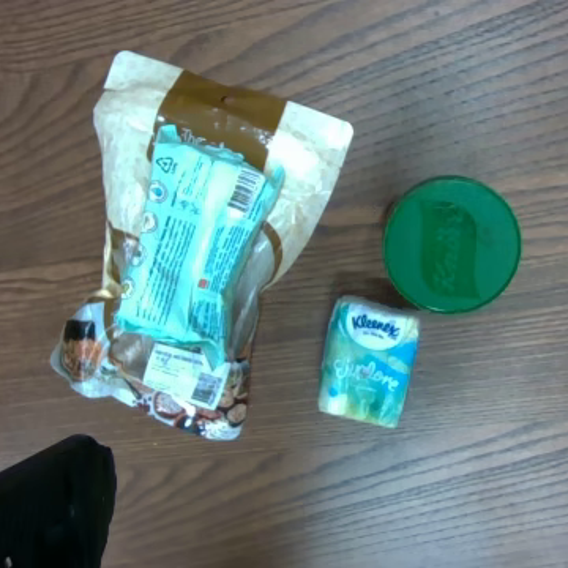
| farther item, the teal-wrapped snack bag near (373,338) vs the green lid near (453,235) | The teal-wrapped snack bag. |
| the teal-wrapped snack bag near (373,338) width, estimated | 5.4 cm. |
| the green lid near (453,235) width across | 6.4 cm. |
